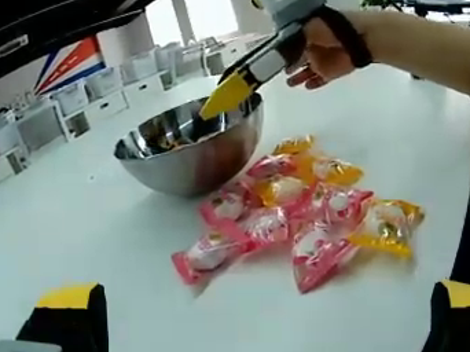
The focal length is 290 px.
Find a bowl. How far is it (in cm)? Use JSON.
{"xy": [184, 154], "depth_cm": 26.8}
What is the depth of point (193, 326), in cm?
18.2
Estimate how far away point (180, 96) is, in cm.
99.7
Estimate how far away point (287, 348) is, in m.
0.154
